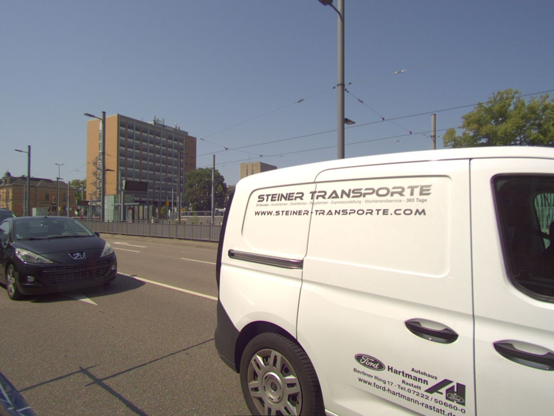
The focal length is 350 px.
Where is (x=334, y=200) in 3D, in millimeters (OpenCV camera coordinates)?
(340, -44, 2064)

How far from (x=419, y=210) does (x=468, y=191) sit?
0.23 meters

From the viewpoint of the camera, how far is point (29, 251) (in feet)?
19.1

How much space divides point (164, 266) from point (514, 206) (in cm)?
946

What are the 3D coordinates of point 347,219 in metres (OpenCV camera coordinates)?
(0.38, 0.06, 1.90)

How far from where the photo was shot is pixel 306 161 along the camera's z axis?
2437 mm

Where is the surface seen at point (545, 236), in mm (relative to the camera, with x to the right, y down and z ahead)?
(1050, 108, 1375)

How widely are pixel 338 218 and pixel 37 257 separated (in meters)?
5.85

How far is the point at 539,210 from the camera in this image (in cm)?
147

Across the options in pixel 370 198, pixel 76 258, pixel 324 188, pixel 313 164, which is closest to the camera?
pixel 370 198

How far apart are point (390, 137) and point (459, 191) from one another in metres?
0.46

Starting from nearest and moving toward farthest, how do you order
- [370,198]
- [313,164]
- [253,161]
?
[370,198] → [313,164] → [253,161]

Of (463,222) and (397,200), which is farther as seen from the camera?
(397,200)

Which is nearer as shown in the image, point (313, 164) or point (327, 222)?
point (327, 222)

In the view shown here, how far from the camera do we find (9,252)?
5846mm

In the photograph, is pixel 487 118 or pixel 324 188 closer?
pixel 487 118

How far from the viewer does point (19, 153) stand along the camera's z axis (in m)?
37.6

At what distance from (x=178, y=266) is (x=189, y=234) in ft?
25.7

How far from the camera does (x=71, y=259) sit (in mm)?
5844

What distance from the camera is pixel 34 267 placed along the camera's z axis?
5.50m

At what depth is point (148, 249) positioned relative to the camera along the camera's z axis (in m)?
15.4

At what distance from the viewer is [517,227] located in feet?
4.80

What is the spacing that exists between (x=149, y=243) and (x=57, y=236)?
11.4 meters
